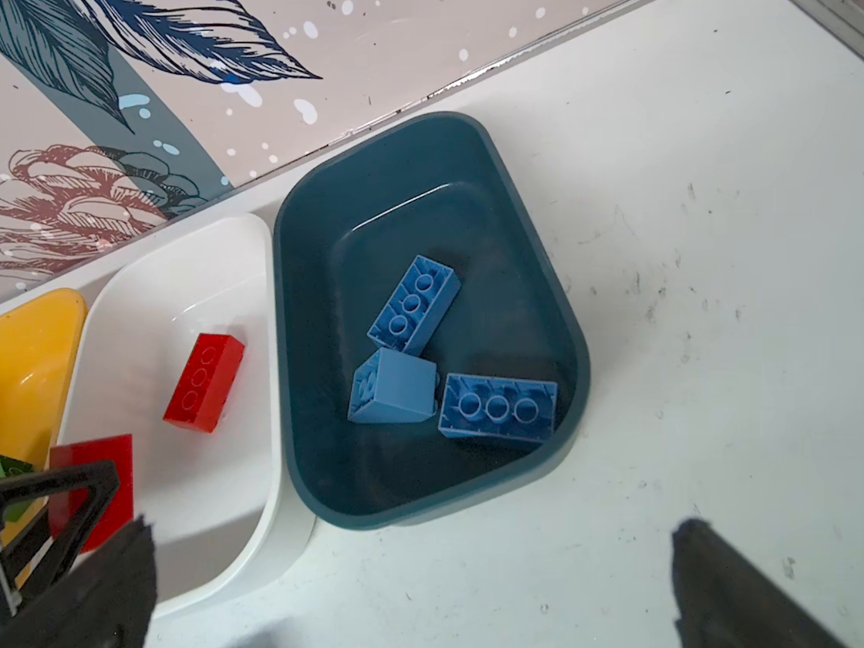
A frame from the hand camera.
<question>What is the depth value of the teal tub seen at (396, 170)?</question>
<answer>Approx. 15.8 inches.</answer>
<question>How far laterally do the gripper fingers have to travel to be aligned with the teal tub seen at (396, 170)?</question>
<answer>0.4 inches to the left.</answer>
